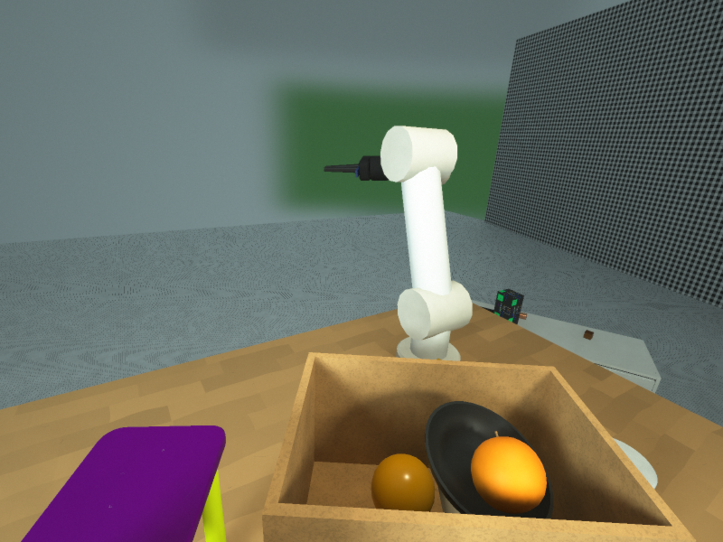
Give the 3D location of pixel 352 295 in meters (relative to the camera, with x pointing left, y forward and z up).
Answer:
(0.066, 2.699, -0.190)

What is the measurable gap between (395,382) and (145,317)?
2277 mm

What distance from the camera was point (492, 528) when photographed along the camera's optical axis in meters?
0.244

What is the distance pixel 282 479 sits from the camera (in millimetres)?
270

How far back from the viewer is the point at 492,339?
2.690 feet

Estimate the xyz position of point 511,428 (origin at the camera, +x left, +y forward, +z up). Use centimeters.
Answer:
(-15.9, 37.2, -16.6)

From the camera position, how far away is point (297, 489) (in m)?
0.345

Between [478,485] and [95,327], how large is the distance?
8.005ft

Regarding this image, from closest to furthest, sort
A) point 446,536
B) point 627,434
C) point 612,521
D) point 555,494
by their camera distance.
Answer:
point 446,536 → point 612,521 → point 555,494 → point 627,434

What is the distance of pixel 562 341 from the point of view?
1317 mm

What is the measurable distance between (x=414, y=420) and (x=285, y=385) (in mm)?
270

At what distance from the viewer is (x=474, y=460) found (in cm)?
32.5

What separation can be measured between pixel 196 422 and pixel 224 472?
4.38 inches

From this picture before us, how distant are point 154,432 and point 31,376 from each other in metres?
2.014

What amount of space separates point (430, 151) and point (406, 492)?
49.9 cm

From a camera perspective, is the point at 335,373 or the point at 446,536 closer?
the point at 446,536

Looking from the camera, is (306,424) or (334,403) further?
(334,403)

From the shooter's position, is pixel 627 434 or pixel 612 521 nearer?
pixel 612 521

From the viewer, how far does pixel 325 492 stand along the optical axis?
44.0cm

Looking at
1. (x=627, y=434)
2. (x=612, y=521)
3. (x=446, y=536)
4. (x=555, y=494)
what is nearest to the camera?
(x=446, y=536)

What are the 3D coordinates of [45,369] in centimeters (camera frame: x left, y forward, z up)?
(152.7, 170.8, -47.4)

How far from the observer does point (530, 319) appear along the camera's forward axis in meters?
1.471

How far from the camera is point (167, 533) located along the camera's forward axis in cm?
19.0
